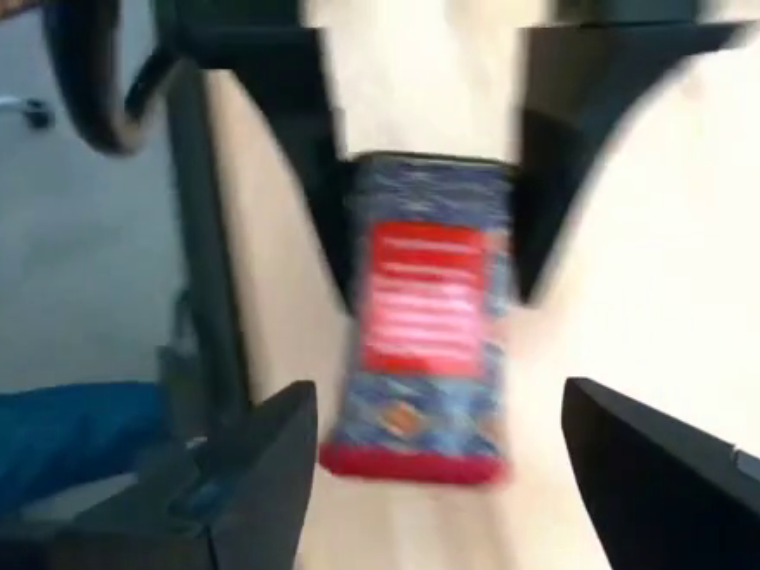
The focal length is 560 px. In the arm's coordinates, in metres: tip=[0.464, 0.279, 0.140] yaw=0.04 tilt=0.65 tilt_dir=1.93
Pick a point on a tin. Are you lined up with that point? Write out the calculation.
Tin: at (422, 329)
Going straight down, the gripper lands at: (449, 415)
Offset right in the picture ≈ -0.005 m
Offset up in the picture ≈ 0.020 m
Picture right, in the arm's axes = (cos(yaw), sin(yaw)) = (cos(0.04), sin(0.04)) = (0.999, 0.040)
Picture up, in the arm's axes = (-sin(yaw), cos(yaw)) = (-0.040, 0.999)
Move = offset right × picture right + offset up × picture up = -0.005 × (0.999, 0.040) + 0.020 × (-0.040, 0.999) = (-0.006, 0.020) m
Goal = tip + move = (0.464, 0.279) + (-0.006, 0.020) = (0.458, 0.299) m
Length of the move = √((-0.006)² + 0.020²) = 0.021 m
Lined up (within 0.02 m)? 0.021 ≥ 0.02, so no
